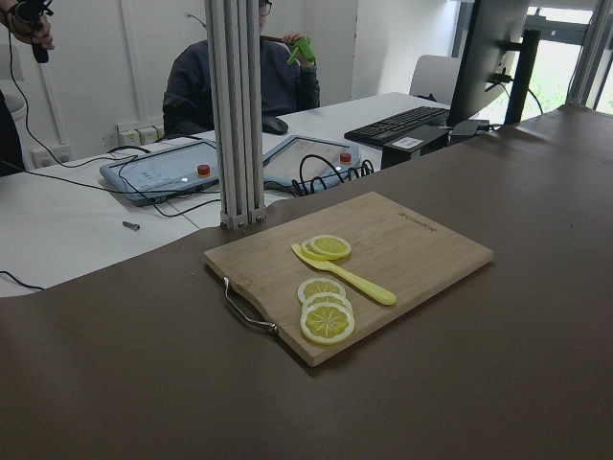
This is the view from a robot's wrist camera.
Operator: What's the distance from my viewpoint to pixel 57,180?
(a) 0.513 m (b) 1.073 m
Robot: b
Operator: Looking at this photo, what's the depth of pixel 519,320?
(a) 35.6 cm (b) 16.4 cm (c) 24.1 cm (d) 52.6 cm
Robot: d
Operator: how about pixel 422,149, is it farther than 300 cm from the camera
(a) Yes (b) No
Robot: b
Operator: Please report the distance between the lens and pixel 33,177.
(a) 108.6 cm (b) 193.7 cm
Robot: a
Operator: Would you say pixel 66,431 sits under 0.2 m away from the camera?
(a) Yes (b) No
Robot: b
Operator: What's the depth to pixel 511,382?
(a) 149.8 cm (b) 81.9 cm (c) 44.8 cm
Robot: c
